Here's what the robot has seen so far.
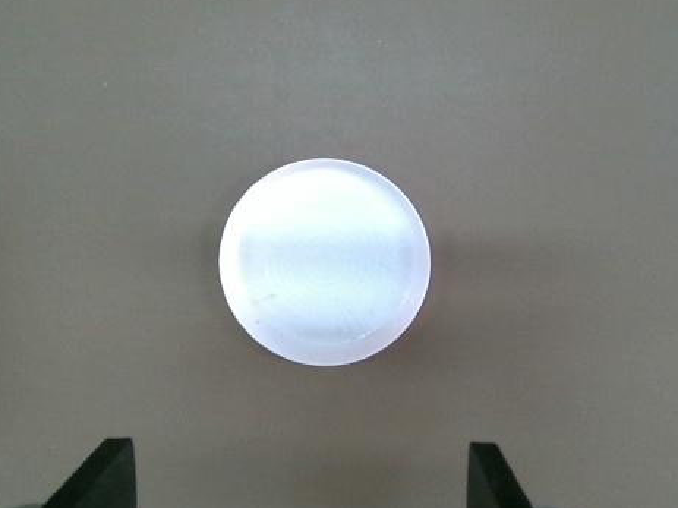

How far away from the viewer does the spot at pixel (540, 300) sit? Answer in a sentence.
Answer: The camera sees the spot at pixel (540, 300) at a depth of 51.8 centimetres.
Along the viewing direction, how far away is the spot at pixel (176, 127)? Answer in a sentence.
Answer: The z-distance from the camera to the spot at pixel (176, 127) is 49.9 centimetres.
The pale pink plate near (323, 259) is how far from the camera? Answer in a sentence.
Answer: The range from the camera to the pale pink plate near (323, 259) is 51.1 centimetres.
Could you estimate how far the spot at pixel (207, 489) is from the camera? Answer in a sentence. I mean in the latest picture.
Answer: From where the picture was taken, the spot at pixel (207, 489) is about 55.7 centimetres away.
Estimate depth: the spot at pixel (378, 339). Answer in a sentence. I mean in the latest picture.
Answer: The camera depth at the spot at pixel (378, 339) is 51.5 centimetres.
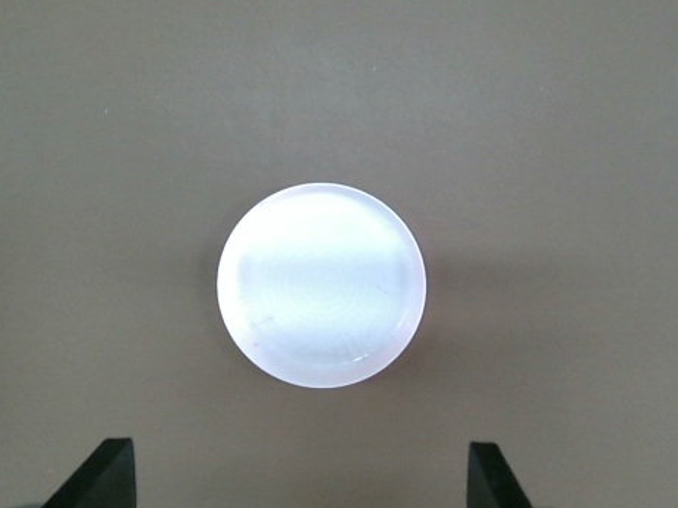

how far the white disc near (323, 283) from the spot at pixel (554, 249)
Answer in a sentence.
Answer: Taking depth into account, the white disc near (323, 283) and the spot at pixel (554, 249) are 21.3 centimetres apart.
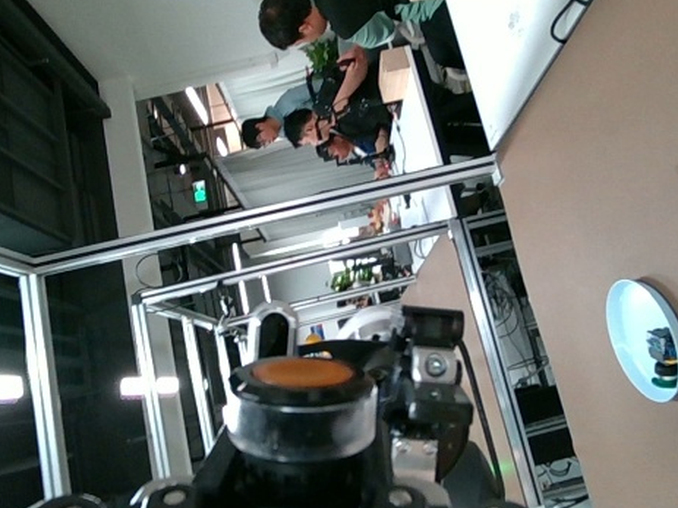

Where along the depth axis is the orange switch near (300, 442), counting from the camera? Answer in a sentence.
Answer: The z-distance from the camera to the orange switch near (300, 442) is 13.2 centimetres.
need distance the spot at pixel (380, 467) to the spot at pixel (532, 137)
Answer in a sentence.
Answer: As the crow flies, the spot at pixel (380, 467) to the spot at pixel (532, 137) is 109.7 centimetres.
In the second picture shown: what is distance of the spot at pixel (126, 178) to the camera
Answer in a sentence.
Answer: The picture puts the spot at pixel (126, 178) at a depth of 51.3 centimetres.
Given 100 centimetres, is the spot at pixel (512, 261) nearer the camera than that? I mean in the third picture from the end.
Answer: yes
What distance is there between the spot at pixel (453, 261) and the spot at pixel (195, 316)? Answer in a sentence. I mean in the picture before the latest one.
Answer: Measured point to point, the spot at pixel (453, 261) and the spot at pixel (195, 316) are 24.3 centimetres apart.
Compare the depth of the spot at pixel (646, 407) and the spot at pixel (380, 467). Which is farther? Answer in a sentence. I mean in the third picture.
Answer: Comparing the spot at pixel (646, 407) with the spot at pixel (380, 467), the object at greater depth is the spot at pixel (646, 407).
